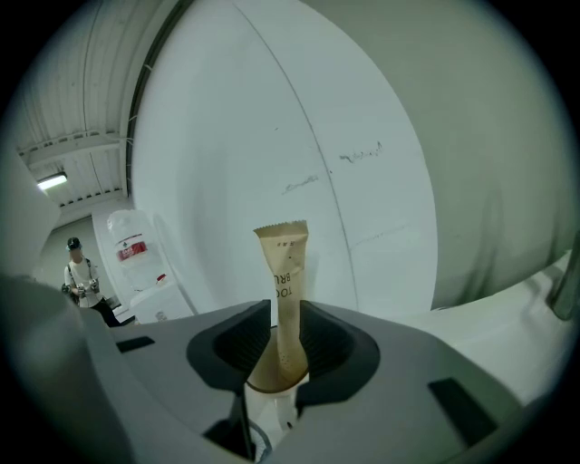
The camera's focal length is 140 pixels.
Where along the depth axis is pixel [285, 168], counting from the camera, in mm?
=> ~152 mm
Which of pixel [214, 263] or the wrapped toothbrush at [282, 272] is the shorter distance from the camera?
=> the wrapped toothbrush at [282, 272]
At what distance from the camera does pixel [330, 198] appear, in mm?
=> ~138 mm
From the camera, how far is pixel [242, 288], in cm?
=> ~27.4 cm
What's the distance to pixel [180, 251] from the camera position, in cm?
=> ~44.8 cm
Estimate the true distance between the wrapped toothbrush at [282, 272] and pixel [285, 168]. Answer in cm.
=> ~11.7 cm
